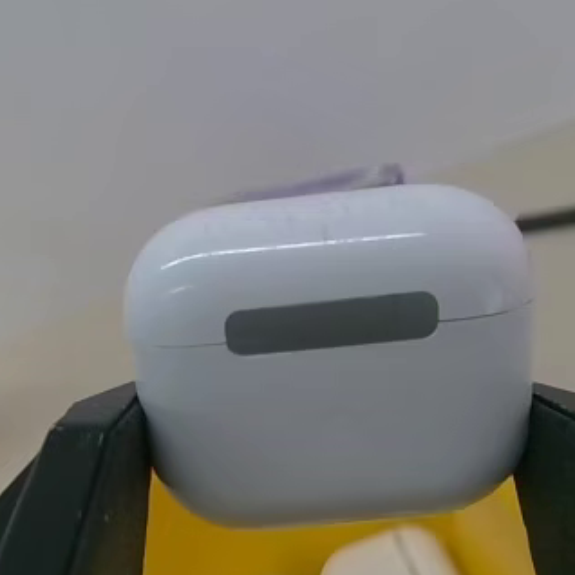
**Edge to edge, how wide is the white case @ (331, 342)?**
1.8 in.

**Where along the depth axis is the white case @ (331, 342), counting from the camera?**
3.3 in.

